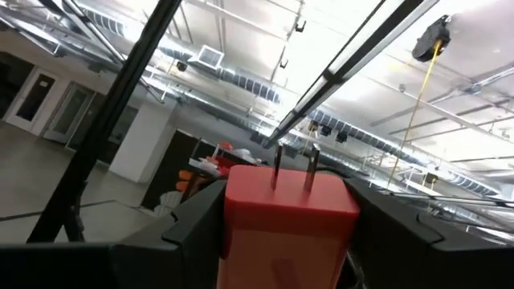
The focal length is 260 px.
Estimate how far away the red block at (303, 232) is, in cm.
8.7
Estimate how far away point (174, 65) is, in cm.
420.6
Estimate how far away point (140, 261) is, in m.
0.043
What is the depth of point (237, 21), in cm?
292.4
